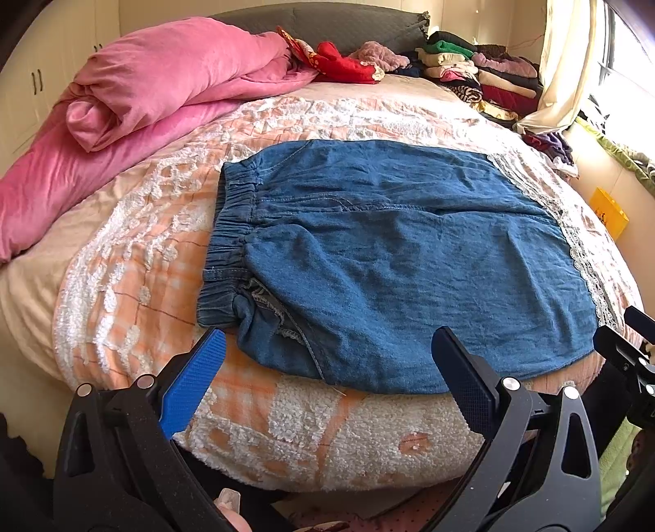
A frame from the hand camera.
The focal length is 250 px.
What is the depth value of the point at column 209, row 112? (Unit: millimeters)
Estimated at 525 mm.

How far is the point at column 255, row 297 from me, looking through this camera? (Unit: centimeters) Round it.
17 cm from the camera.

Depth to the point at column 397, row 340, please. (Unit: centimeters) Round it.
About 17 cm from the camera.

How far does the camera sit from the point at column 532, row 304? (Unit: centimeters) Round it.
Somewhere near 19 cm.

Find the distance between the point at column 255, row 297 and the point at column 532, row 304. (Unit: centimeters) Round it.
Straight line: 25 cm.

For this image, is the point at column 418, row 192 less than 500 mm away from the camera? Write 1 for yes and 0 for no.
1

